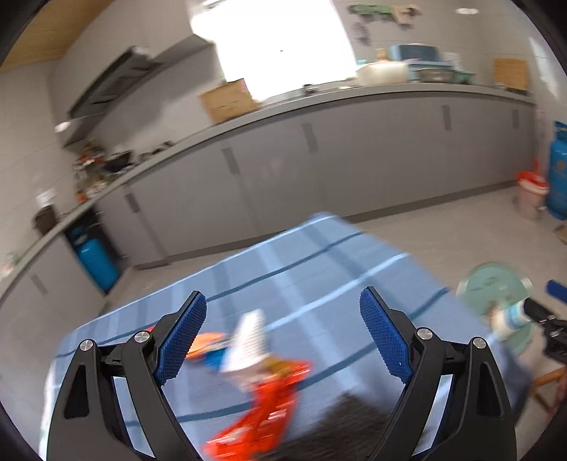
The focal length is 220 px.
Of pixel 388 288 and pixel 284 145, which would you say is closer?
pixel 388 288

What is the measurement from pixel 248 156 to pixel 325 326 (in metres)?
1.01

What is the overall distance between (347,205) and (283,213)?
374 mm

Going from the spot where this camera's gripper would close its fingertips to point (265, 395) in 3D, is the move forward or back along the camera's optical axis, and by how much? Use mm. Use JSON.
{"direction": "forward", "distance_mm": 63}

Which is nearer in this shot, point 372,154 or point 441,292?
point 441,292

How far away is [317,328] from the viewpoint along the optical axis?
274 mm

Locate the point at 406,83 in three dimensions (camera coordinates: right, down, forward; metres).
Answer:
(0.645, -0.768, 0.790)

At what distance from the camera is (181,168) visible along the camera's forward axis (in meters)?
1.15

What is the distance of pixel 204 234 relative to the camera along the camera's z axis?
4.565 ft

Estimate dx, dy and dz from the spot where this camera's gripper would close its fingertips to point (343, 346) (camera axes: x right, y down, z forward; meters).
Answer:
(0.078, 0.107, 0.108)

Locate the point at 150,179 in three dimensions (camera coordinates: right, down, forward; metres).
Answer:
(-0.832, -0.340, 1.189)

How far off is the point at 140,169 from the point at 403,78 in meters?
1.64

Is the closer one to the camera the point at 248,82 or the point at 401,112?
the point at 401,112

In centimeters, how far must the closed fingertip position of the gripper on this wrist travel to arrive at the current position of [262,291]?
24.3

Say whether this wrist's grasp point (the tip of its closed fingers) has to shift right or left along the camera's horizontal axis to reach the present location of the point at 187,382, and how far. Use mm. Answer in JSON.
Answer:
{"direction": "left", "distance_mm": 134}

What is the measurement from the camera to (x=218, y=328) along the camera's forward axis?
316 mm

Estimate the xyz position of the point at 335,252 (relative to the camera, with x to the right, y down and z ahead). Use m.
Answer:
(0.100, 0.036, 0.392)

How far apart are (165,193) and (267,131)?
0.75m

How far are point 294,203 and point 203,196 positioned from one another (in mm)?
542

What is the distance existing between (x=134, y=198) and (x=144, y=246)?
1.365 feet

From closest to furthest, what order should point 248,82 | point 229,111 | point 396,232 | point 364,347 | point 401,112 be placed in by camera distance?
1. point 364,347
2. point 401,112
3. point 396,232
4. point 248,82
5. point 229,111

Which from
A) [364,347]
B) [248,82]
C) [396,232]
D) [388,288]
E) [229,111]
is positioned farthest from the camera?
[229,111]

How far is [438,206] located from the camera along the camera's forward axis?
1141mm

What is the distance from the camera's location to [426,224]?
105.7 centimetres

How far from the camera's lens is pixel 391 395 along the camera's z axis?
0.532 ft

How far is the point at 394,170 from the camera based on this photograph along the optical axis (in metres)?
1.07

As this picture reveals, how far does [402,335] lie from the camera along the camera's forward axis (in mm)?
67
